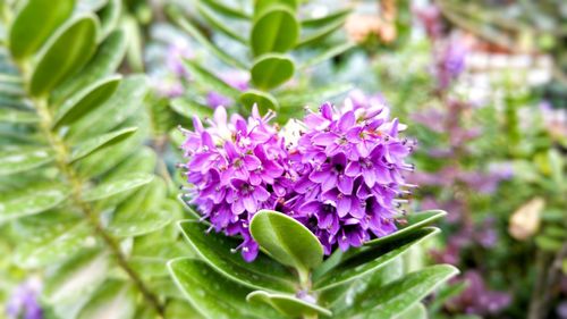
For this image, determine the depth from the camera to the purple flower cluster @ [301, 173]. 27.8 cm.
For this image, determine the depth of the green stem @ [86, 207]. 36.6 cm.
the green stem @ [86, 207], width 0.5 cm.
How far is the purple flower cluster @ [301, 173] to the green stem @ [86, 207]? 12.4 cm.
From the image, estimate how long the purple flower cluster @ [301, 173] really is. 7.0 cm.
